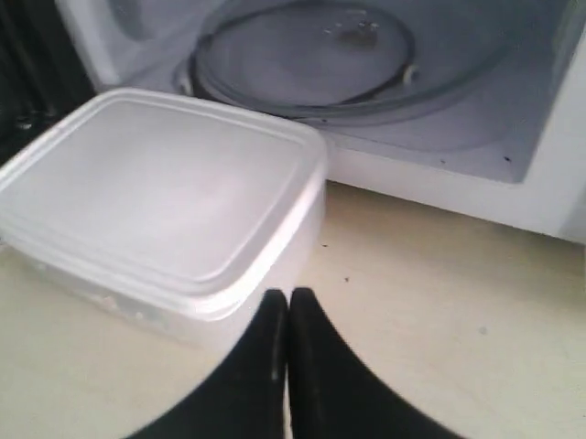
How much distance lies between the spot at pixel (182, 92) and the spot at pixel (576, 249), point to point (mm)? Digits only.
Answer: 285
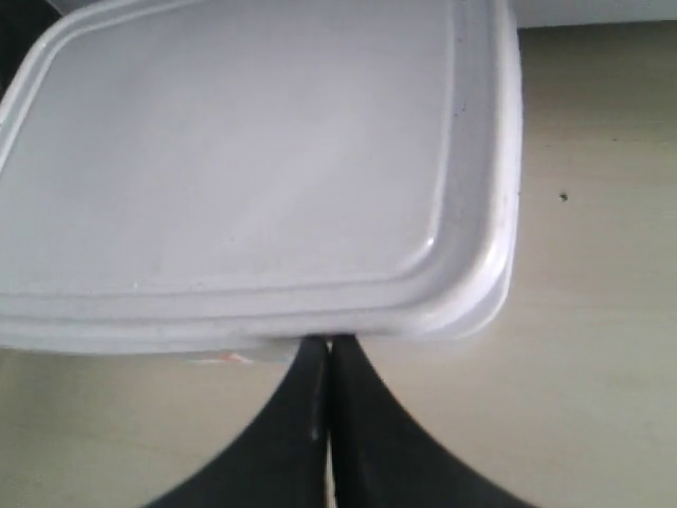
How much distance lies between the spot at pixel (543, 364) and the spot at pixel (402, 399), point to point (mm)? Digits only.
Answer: 42
